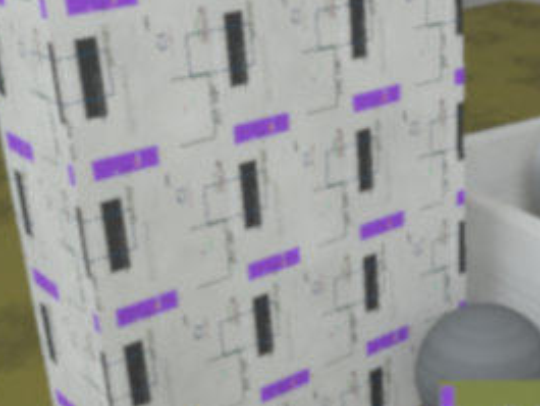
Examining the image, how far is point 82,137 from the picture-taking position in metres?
0.318

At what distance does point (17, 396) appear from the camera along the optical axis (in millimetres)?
479

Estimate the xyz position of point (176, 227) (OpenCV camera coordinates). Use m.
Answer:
(-0.031, 0.008, 0.345)

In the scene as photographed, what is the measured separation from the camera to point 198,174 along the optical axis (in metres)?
0.344

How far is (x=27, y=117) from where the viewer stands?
1.116 feet

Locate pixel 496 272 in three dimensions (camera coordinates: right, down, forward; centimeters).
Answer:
(10.1, 3.1, 45.1)

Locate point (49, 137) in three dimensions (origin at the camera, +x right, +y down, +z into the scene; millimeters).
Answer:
(-68, -20, 328)

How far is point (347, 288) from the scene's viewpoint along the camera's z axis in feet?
1.295

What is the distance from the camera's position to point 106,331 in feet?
1.115

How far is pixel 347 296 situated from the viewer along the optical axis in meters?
0.396

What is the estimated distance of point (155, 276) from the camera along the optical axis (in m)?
0.345

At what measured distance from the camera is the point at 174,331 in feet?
1.163
